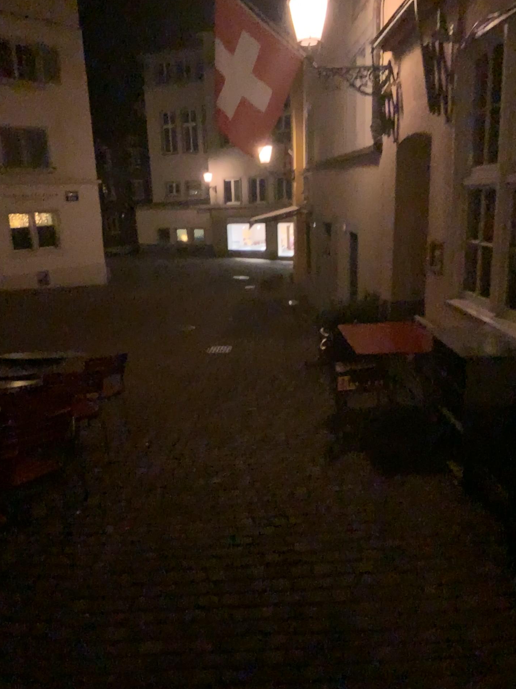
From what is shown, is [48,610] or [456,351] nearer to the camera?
[48,610]

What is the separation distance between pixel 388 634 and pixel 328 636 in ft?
0.78

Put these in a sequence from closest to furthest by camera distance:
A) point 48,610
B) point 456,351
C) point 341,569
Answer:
point 48,610 → point 341,569 → point 456,351

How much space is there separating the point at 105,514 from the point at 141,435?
53.2 inches

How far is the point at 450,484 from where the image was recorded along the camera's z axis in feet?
12.4

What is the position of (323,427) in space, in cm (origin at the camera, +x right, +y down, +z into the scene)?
(55, 71, 496)

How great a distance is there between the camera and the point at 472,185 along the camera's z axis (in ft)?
14.6

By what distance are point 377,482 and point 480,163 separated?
97.3 inches

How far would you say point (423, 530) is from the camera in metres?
3.18

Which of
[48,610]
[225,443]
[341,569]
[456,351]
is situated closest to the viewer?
[48,610]

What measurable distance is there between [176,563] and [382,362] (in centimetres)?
235

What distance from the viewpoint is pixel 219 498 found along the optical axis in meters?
3.75

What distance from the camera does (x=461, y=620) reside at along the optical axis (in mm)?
2399

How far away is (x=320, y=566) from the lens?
9.45 feet

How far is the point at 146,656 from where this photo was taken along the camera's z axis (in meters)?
2.28

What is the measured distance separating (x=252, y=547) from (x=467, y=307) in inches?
104

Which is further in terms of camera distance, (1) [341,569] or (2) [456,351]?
(2) [456,351]

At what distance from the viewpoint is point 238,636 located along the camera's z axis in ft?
7.73

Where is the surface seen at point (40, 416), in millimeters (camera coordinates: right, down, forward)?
(-1264, 419, 3377)

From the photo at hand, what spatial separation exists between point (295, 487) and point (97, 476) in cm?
142

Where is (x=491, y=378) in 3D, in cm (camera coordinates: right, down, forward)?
(140, 20, 349)

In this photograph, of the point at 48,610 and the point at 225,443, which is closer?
the point at 48,610

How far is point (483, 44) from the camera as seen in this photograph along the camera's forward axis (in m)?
3.99
